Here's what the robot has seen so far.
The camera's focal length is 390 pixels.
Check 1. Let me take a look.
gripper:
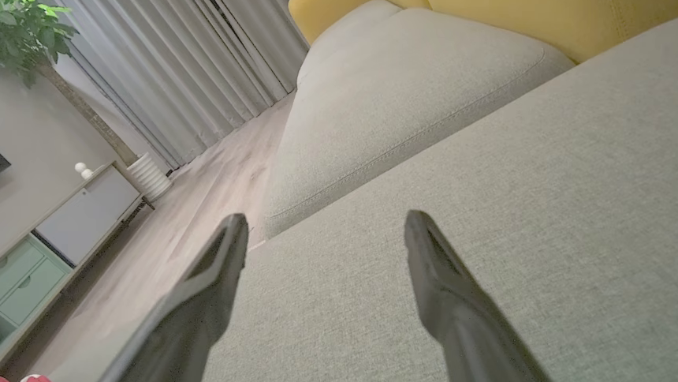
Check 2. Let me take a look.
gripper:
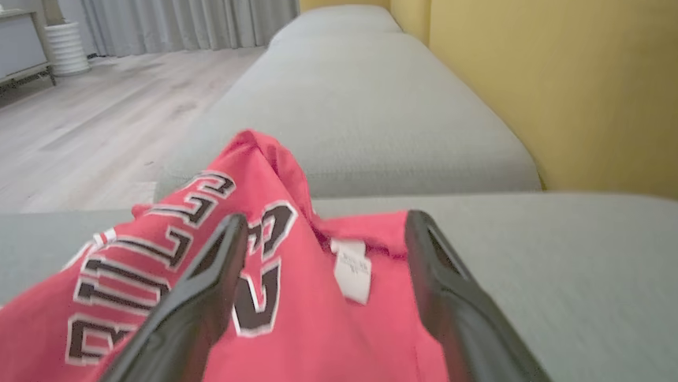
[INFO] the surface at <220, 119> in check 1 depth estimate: 3.82m
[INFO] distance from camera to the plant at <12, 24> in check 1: 2.55m
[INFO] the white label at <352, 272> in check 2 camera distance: 0.26m
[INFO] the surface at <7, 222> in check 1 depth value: 2.31m
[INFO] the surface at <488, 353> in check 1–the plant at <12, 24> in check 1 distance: 3.60m
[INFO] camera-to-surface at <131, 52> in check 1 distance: 3.53m
